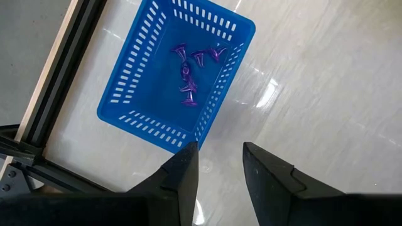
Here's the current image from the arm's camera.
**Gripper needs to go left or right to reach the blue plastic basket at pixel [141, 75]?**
Horizontally, the blue plastic basket at pixel [141, 75] is offset from the gripper to the left.

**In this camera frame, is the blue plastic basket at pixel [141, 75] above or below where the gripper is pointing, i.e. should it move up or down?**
For the fingers to point right at the blue plastic basket at pixel [141, 75], the wrist-cam view says move up.

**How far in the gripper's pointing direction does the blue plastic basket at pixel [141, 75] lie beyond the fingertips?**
Measured along the approach axis, the fingertips are short of the blue plastic basket at pixel [141, 75] by 15.3 centimeters.

